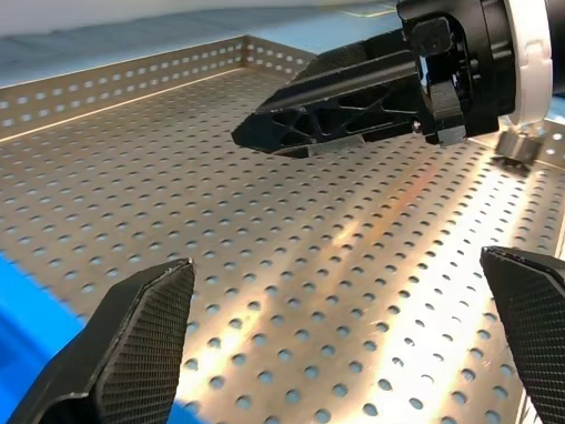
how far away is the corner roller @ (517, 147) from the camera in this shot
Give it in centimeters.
about 36.4 centimeters

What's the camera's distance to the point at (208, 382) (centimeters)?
about 18.5 centimeters

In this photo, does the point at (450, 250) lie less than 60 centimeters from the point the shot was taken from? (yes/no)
yes

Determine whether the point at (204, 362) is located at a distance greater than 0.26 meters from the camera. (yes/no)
no

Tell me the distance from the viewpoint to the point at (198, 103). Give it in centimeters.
about 42.3 centimeters

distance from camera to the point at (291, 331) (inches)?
about 8.3 inches

